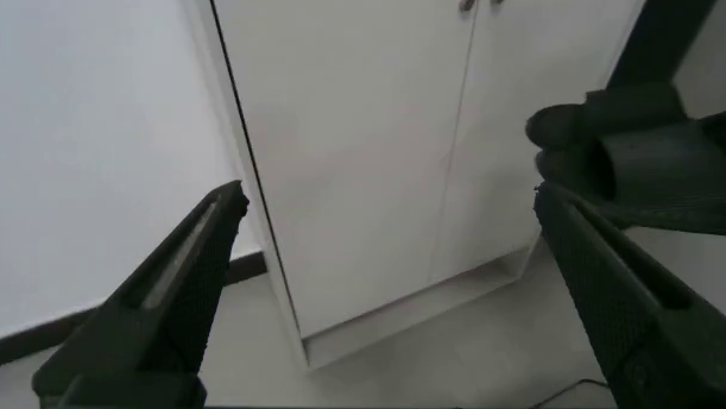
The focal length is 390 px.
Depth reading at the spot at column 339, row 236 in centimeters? 43.6
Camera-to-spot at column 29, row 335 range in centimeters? 58.9
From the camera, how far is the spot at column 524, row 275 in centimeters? 78.9
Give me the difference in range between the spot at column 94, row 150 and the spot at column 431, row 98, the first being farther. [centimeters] 10.9
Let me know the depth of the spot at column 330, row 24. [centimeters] 28.2
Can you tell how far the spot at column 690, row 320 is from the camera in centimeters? 7.5
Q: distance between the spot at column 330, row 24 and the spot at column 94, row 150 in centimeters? 37.8
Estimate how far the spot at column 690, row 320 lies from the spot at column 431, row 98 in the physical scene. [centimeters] 32.2
